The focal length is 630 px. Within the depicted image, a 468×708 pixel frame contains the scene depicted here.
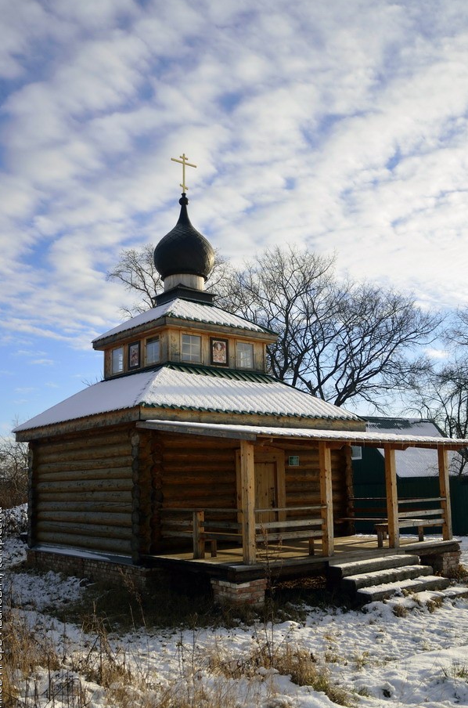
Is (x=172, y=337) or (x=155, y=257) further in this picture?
(x=155, y=257)

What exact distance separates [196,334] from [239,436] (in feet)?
23.4

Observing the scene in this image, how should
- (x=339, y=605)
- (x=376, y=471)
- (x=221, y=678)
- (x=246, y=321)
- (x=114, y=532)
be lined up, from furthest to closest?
(x=376, y=471) > (x=246, y=321) > (x=114, y=532) > (x=339, y=605) > (x=221, y=678)

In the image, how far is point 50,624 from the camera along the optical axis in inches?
406

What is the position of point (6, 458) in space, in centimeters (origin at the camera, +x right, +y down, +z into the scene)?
(-1487, 684, 4132)

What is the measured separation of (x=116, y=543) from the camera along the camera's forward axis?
14408 mm

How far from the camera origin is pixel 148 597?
1224 centimetres

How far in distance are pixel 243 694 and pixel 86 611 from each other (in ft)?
19.3

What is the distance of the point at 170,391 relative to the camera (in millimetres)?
14414

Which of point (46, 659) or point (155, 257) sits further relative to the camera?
point (155, 257)

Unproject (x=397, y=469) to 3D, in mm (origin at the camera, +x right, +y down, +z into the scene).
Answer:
(7603, 5355, 28912)

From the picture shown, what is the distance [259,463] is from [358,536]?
4.16 metres

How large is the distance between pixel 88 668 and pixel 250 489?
5.14 m

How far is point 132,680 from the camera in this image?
663cm

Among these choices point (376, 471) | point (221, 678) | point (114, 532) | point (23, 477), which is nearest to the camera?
point (221, 678)

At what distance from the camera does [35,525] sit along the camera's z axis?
18.6 meters

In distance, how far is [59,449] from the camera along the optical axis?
17670mm

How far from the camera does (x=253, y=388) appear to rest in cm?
1701

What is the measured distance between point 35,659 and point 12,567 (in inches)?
490

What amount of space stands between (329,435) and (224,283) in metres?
26.7

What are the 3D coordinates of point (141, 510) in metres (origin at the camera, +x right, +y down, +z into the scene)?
(-1.98, 3.33, 13.39)

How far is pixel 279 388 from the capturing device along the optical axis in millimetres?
17975

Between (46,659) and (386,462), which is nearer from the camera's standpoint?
(46,659)
